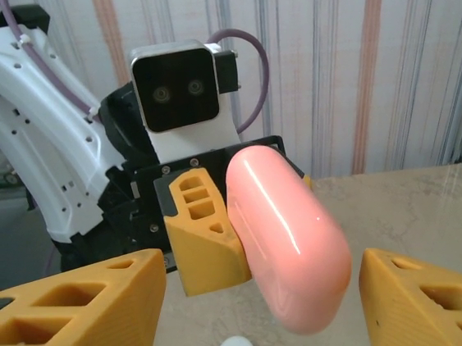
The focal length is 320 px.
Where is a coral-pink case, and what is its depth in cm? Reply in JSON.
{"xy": [296, 247], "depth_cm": 8.6}
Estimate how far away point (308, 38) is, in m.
0.670
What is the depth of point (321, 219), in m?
0.093
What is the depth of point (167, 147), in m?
0.184
